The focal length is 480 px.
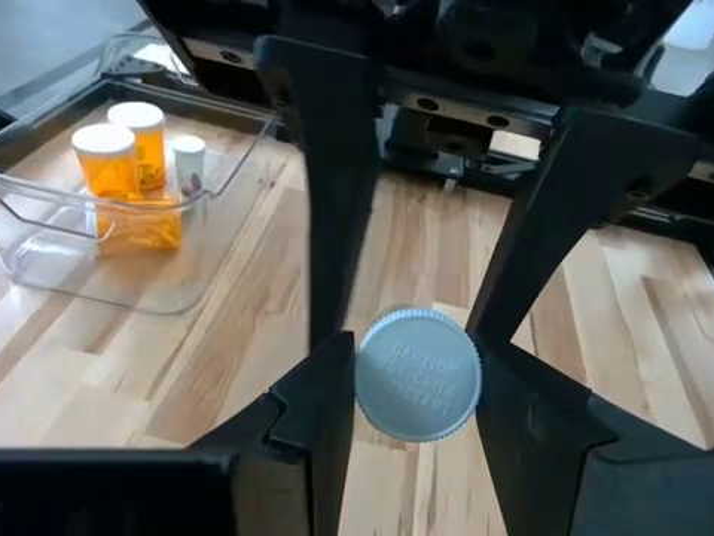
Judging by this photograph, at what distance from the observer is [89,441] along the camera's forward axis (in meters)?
0.29

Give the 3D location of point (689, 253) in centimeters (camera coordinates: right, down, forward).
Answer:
(39.1, -1.7, 54.6)

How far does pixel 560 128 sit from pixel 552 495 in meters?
0.09

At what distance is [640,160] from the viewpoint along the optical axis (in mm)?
121

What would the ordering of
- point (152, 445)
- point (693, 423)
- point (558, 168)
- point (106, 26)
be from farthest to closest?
1. point (106, 26)
2. point (693, 423)
3. point (152, 445)
4. point (558, 168)

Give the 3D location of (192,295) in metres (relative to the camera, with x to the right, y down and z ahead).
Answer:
(-0.129, 0.022, 0.383)

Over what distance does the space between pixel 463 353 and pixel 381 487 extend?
0.23 meters

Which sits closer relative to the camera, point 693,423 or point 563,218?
point 563,218

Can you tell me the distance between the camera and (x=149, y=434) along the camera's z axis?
0.977 ft

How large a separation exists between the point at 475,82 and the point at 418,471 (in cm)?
25.4

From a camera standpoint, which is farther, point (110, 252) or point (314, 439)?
point (110, 252)

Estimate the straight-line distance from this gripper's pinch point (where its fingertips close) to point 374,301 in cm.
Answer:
30.1

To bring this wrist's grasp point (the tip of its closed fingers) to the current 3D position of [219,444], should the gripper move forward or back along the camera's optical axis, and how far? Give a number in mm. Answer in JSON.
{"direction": "back", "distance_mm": 49}

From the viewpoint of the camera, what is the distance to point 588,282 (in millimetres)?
476

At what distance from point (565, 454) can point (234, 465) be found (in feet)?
0.16

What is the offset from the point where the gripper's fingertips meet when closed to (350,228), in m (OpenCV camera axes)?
(-0.016, -0.031, 0.021)

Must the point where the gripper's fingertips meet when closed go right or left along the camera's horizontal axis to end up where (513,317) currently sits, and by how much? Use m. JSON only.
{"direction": "right", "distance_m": 0.029}

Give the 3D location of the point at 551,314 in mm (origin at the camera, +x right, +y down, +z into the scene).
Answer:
(178, 43, 434)

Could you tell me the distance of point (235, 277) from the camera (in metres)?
0.41

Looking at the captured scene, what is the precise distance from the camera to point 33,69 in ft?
8.03

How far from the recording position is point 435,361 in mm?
97

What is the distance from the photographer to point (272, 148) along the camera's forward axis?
56.6 centimetres

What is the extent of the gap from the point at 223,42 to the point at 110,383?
0.868 feet

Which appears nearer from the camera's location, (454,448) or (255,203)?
(454,448)

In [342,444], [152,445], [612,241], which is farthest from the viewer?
[612,241]

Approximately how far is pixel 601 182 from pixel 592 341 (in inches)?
13.30

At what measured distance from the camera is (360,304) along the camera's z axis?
16.02 inches
